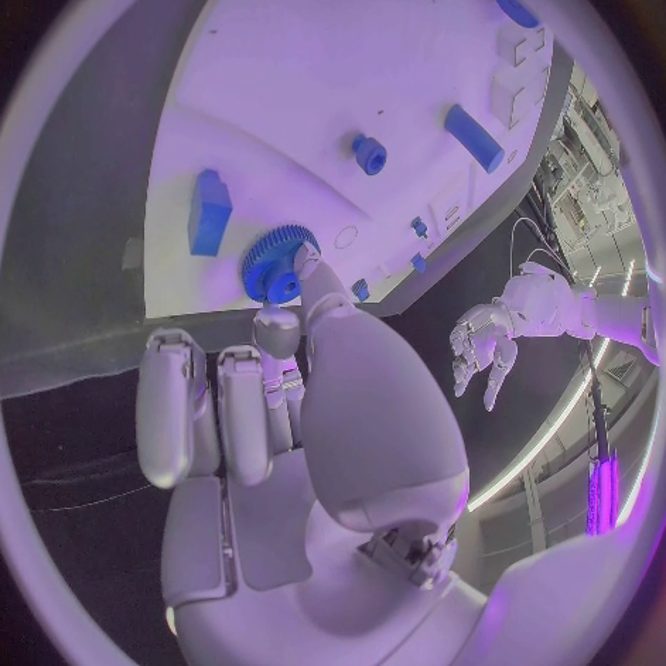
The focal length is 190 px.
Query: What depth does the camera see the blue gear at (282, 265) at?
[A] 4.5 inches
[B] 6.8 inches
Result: [A] 4.5 inches
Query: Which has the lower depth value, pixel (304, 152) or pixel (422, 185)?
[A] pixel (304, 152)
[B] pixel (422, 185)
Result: [A] pixel (304, 152)
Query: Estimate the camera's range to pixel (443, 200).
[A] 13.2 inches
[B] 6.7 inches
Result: [B] 6.7 inches
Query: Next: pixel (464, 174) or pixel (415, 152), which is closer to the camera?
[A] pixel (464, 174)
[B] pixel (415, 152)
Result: [B] pixel (415, 152)
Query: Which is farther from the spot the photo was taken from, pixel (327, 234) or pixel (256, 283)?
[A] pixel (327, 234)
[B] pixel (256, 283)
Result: [A] pixel (327, 234)
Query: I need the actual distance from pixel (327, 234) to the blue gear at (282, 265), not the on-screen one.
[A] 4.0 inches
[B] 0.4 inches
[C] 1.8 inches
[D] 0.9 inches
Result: [C] 1.8 inches
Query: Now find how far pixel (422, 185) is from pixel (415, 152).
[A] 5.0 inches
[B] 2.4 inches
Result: [B] 2.4 inches
